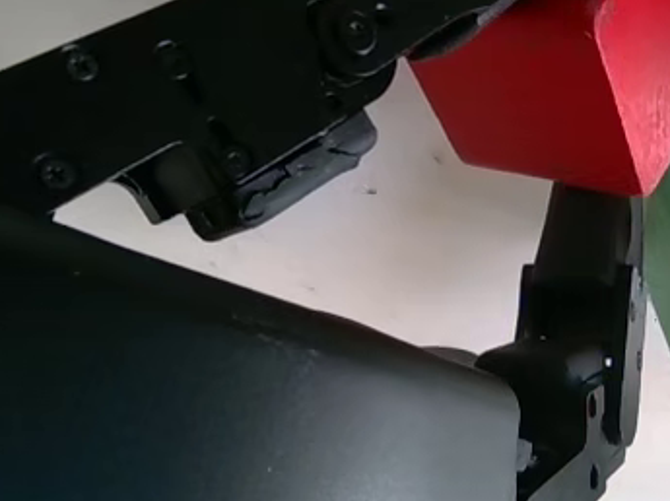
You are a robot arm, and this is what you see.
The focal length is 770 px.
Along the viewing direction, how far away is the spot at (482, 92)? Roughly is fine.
14 centimetres
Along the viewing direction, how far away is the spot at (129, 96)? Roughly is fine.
8 centimetres
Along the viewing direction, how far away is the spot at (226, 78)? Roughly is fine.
8 centimetres
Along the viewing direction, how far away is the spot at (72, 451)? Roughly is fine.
6 centimetres
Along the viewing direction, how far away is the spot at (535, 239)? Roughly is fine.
23 centimetres
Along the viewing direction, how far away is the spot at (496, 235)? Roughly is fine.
23 centimetres
